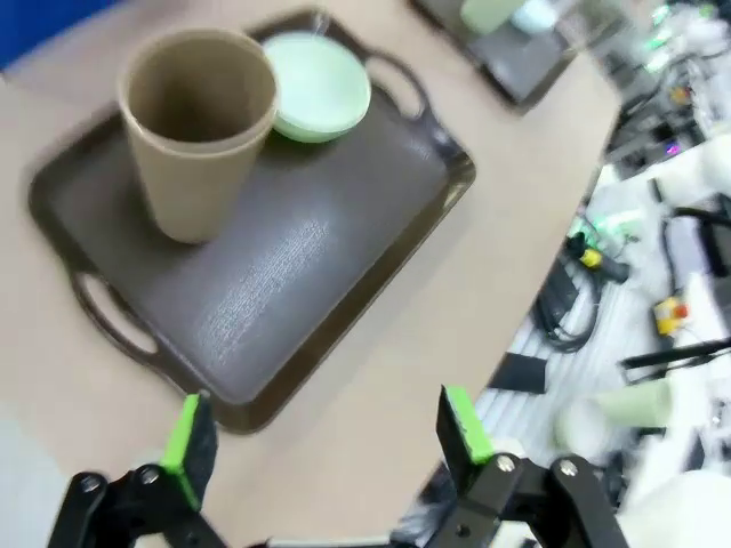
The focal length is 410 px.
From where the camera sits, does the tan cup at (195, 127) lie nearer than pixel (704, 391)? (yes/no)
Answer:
Yes.
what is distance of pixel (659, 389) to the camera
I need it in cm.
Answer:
Maybe 57.4 centimeters.
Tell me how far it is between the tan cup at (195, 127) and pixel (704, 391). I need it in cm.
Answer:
~126.2 centimeters
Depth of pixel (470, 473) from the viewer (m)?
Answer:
0.103 meters or so.
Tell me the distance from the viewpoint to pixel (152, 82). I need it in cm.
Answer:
Estimated at 20.2 centimeters.
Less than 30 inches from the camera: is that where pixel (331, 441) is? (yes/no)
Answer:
Yes.
